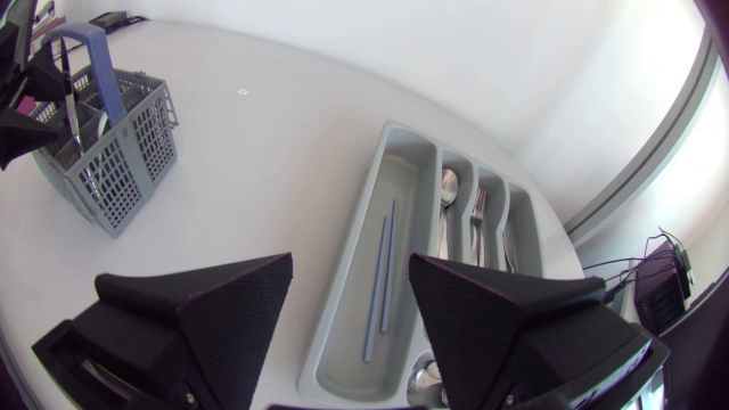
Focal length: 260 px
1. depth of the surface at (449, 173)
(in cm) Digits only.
37.8
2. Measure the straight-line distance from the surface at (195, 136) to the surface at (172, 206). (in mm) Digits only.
125
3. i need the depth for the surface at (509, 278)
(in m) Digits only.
0.061
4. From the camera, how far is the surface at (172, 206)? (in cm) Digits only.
24.9
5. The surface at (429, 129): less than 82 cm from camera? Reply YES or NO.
YES
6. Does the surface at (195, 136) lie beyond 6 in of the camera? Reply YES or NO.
YES
